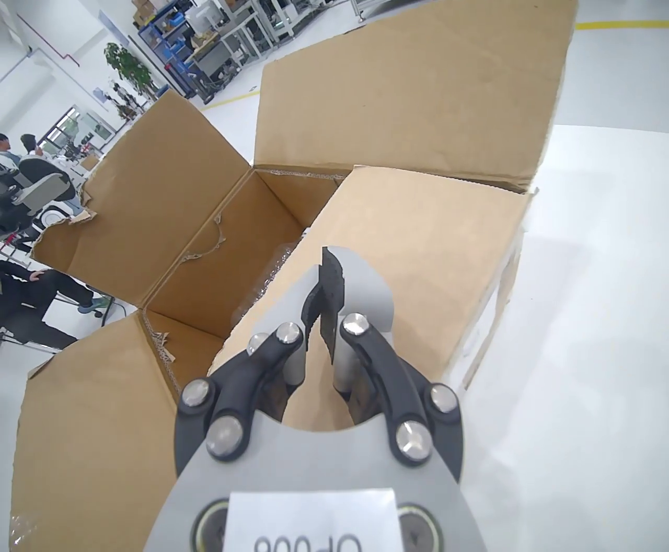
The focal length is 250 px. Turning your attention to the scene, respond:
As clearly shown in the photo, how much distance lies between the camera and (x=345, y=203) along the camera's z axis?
18.8cm

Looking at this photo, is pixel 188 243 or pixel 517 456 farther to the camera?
pixel 188 243

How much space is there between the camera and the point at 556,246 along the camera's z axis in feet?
0.817

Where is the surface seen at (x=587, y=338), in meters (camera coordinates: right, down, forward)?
(0.231, 0.064, 0.201)

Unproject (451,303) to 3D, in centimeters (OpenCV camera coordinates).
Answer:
(6.1, 1.9, 12.0)

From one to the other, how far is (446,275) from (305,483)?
0.109 metres

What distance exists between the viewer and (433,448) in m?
0.055

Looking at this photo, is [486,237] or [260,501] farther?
[486,237]

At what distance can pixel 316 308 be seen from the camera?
4.29 inches

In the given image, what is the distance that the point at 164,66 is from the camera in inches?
157.20

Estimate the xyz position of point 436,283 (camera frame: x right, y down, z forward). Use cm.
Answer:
(5.6, 0.9, 12.8)

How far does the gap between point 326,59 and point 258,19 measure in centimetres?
502.0

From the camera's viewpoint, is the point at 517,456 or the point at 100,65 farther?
the point at 100,65

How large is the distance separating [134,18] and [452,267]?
605.4 cm

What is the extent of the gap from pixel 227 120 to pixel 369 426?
3794 millimetres

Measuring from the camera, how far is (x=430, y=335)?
0.384ft

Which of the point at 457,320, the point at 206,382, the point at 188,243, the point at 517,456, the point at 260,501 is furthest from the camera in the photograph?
the point at 188,243

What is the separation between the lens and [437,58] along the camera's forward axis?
6.14 inches

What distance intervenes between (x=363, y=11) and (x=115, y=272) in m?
4.150

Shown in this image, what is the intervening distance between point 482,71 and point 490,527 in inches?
12.86

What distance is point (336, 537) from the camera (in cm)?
4.1

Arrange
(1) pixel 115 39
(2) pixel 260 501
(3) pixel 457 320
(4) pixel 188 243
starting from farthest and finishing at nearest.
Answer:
1. (1) pixel 115 39
2. (4) pixel 188 243
3. (3) pixel 457 320
4. (2) pixel 260 501

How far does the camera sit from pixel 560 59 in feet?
0.373
